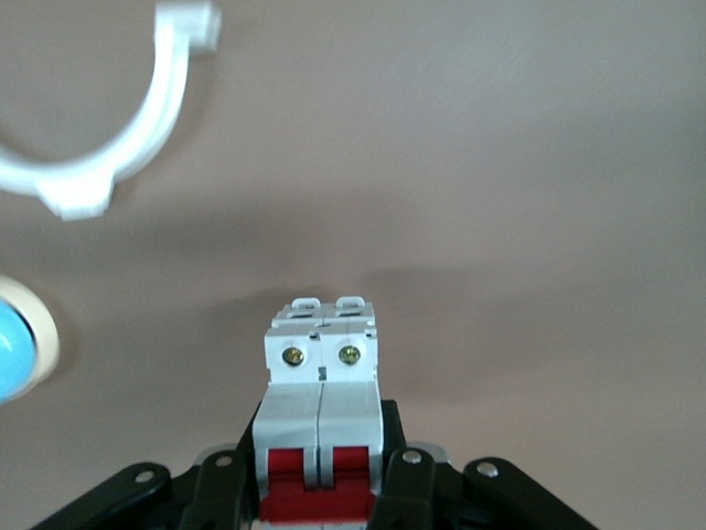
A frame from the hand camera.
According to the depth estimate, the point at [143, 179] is 0.21 meters from the camera.
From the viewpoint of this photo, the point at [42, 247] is 0.21 meters away.
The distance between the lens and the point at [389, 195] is 0.21 meters.
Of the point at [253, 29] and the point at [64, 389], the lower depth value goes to the point at [253, 29].
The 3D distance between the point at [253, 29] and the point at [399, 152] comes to 0.09 meters.
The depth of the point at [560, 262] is 0.22 meters.
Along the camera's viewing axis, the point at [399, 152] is 0.21 meters out.
